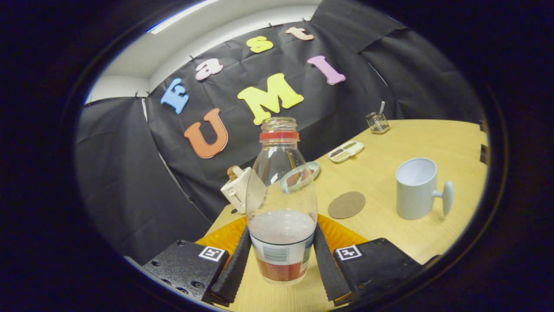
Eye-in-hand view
- distance camera pixel (237, 82)
- I'd estimate 77.7 centimetres.
- Guess how far pixel (330, 112) is from the lens.
- I'd estimate 77.5 centimetres.
- Which lies at the greater depth: pixel (232, 120) or pixel (375, 180)?
- Pixel (232, 120) is deeper.
- In three-dimensional space, how far apart are pixel (274, 266) and pixel (232, 120)?
- My estimate is 86.6 centimetres.
- Which has the larger distance to the camera, pixel (274, 266) or pixel (304, 115)?
- I'd go with pixel (304, 115).
